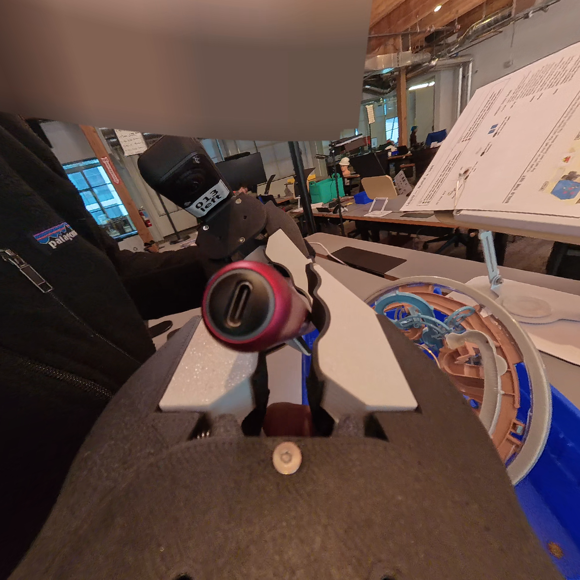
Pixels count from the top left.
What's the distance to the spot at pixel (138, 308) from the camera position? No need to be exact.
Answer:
0.36 m or so.
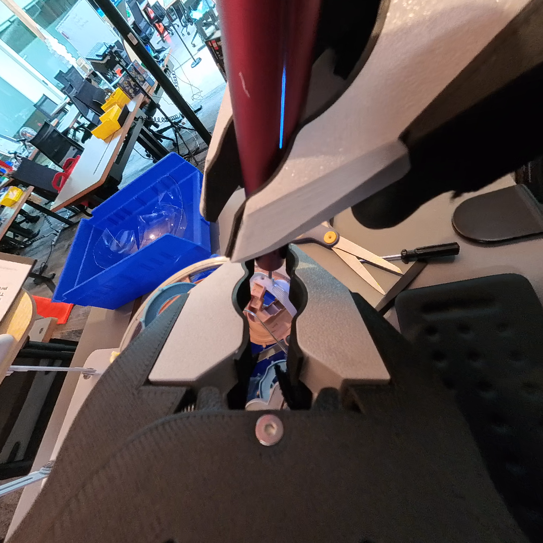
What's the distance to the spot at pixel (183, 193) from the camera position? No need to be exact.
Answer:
0.49 m or so.
